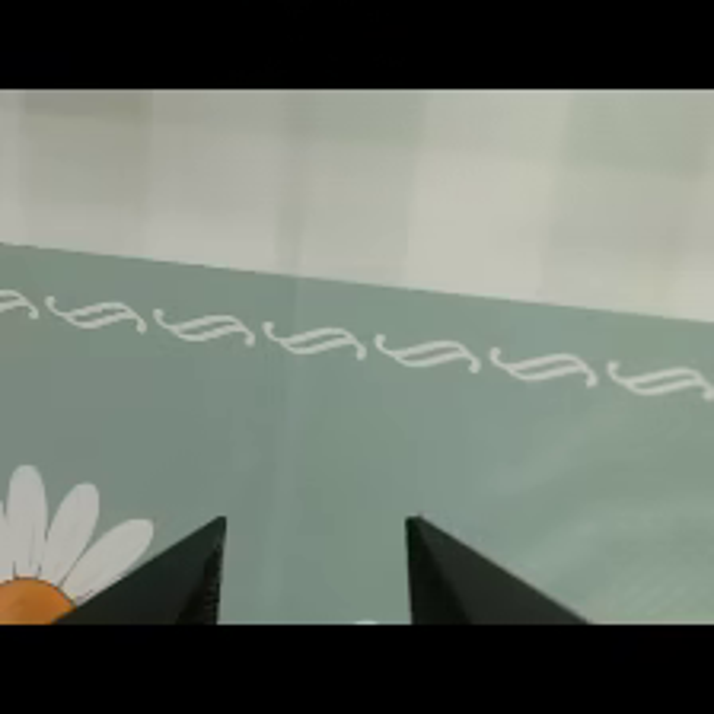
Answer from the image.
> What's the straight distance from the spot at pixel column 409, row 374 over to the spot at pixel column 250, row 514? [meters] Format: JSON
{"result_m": 0.074}
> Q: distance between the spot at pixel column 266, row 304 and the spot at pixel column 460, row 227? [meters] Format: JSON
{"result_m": 0.066}
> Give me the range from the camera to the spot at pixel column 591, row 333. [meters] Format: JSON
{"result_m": 0.230}
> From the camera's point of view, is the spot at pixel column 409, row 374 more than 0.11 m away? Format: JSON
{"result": true}
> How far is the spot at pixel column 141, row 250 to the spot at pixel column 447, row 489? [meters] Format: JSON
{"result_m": 0.129}
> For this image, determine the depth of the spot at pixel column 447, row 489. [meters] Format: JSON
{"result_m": 0.247}
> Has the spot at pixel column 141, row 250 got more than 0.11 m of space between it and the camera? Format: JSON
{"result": true}
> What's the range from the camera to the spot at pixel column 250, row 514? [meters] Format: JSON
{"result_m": 0.256}
